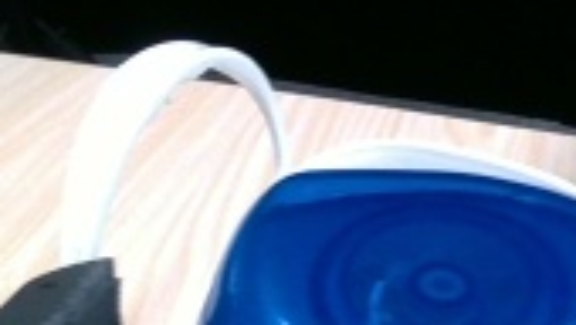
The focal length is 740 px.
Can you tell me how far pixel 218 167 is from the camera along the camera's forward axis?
1.295ft

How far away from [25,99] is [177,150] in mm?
115

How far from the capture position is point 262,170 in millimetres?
389

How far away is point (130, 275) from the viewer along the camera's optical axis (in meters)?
0.326

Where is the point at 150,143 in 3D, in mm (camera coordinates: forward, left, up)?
(415, 76, 9)

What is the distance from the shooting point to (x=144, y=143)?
1.362 ft

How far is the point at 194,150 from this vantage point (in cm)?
40.8

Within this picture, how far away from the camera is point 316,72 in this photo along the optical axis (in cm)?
93.1

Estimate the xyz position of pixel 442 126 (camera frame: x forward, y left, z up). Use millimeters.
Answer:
(420, -87, 19)

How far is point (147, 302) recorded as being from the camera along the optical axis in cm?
31.1

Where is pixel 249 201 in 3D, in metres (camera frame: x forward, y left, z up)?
(0.367, 0.019, -0.020)

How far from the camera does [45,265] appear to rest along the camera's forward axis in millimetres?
330

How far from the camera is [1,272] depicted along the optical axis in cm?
32.8
